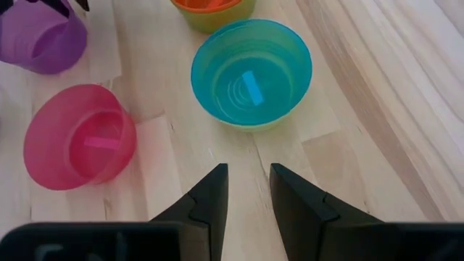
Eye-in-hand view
Question: Give the lateral move that would center the gripper on the pink bowl located at (80, 141).
A. 197 mm to the left B. 197 mm to the right
Answer: A.

Question: Tell the distance of the fingers tips to the teal bowl located at (250, 125).
A. 113 mm B. 193 mm C. 38 mm D. 66 mm
Answer: A.

Question: Along the line the hand is pointing, how far ahead of the fingertips does the pink bowl located at (80, 141) lie?
A. 171 mm B. 83 mm C. 41 mm
Answer: A.

